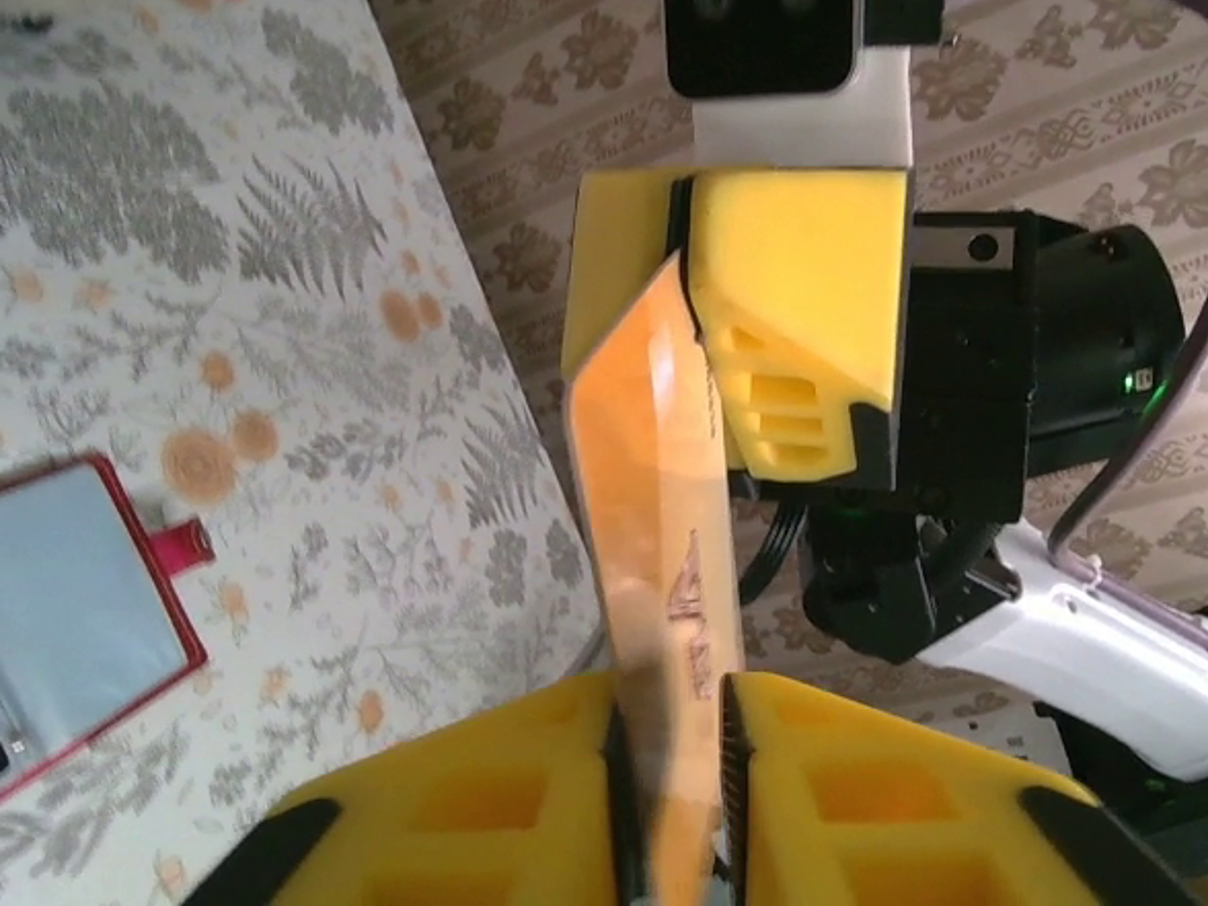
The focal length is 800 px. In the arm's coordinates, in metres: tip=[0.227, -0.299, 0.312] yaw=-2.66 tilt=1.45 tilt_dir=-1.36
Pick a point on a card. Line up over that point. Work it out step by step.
Card: at (658, 516)
Spot straight below the gripper: (679, 707)
Error right in the image ≈ -0.020 m
Error up in the image ≈ 0.012 m
Image right, in the arm's axes = (cos(yaw), sin(yaw)) = (cos(-2.66), sin(-2.66)) = (-0.886, -0.463)
Image up, in the arm's axes = (-sin(yaw), cos(yaw)) = (0.463, -0.886)
Move = error right × image right + error up × image up = -0.020 × (-0.886, -0.463) + 0.012 × (0.463, -0.886) = (0.023, -0.001) m
Target = tip + move = (0.227, -0.299) + (0.023, -0.001) = (0.250, -0.300) m
Length of the move = √(0.023² + (-0.001)²) = 0.023 m
Lined up before the move (within 0.02 m)? 0.023 ≥ 0.02, so no
